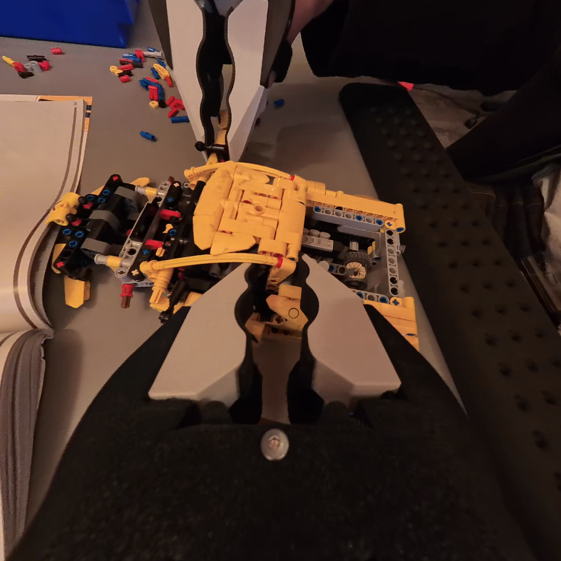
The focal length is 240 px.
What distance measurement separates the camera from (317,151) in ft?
0.895

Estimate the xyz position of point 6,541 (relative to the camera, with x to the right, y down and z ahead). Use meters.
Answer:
(-0.124, 0.118, 0.106)

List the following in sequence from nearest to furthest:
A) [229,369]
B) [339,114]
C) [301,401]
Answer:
[229,369]
[301,401]
[339,114]

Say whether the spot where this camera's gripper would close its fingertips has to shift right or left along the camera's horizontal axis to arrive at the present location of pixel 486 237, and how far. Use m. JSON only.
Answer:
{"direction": "right", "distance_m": 0.194}

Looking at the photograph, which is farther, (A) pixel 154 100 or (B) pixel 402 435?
(A) pixel 154 100

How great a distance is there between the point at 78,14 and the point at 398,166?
40.2 centimetres

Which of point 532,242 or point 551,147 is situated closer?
point 551,147

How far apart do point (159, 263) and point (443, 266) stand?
217 mm

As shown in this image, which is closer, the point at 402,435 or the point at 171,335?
the point at 402,435

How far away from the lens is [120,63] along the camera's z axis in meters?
0.285

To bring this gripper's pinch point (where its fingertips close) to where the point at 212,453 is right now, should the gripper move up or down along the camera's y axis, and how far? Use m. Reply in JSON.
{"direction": "down", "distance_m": 0.050}

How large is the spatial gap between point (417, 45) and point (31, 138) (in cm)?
39.0

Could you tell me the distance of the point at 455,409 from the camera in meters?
0.060

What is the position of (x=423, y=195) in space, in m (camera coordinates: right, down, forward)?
(0.142, -0.084, 0.234)

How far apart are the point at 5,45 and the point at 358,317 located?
19.13 inches

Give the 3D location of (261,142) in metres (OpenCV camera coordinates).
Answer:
(-0.021, -0.156, 0.266)

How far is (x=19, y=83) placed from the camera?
9.85 inches

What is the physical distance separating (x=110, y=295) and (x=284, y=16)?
21.6 centimetres

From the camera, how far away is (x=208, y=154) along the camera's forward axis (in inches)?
7.74

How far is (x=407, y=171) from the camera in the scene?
0.809ft

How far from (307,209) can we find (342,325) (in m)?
0.110

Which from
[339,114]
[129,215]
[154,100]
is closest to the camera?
[129,215]

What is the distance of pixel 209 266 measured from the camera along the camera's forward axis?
0.469 feet

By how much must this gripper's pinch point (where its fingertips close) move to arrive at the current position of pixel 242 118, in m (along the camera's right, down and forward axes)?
(-0.028, -0.107, 0.023)

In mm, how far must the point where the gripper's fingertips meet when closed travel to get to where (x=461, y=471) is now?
123

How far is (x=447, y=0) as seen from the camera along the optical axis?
0.711 feet

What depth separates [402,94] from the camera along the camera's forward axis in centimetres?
31.5
